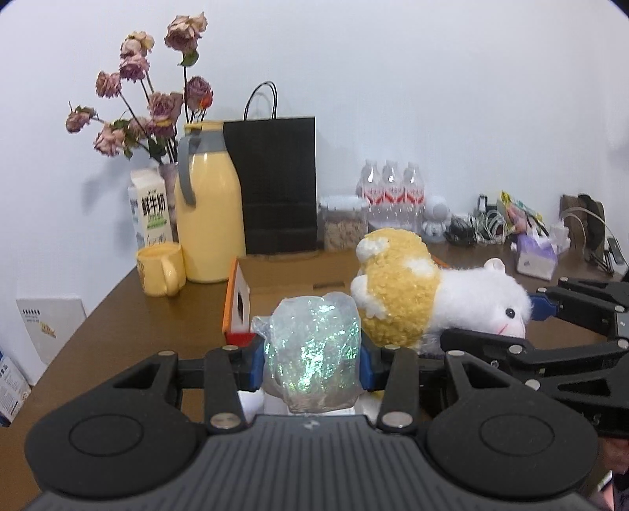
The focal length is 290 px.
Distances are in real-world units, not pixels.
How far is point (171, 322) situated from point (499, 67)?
1.173m

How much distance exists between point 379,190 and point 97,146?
694mm

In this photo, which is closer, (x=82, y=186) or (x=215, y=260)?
(x=215, y=260)

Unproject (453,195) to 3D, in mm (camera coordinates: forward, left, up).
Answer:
(833, -442, 212)

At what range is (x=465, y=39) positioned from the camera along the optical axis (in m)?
0.641

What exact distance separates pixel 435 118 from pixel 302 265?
619mm

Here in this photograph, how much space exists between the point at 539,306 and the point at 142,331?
48.3 centimetres

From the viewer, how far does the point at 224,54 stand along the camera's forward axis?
0.610 m

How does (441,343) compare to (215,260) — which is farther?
(215,260)

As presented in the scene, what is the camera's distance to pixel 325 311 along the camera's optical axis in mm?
139

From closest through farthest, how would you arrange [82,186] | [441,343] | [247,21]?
1. [441,343]
2. [247,21]
3. [82,186]

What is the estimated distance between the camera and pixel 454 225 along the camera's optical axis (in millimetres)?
810

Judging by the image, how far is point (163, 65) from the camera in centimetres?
59.0

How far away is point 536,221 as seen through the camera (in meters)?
0.810

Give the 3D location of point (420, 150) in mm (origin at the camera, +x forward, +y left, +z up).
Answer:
(770, -313, 326)

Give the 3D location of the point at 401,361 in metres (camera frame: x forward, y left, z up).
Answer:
(0.091, -0.030, -0.033)

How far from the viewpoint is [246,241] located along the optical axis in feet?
2.256

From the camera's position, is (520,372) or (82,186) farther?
(82,186)

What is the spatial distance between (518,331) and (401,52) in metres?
0.840

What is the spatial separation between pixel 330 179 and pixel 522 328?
697 mm

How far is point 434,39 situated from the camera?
25.19 inches

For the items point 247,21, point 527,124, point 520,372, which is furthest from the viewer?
point 527,124

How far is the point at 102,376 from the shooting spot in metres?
0.287
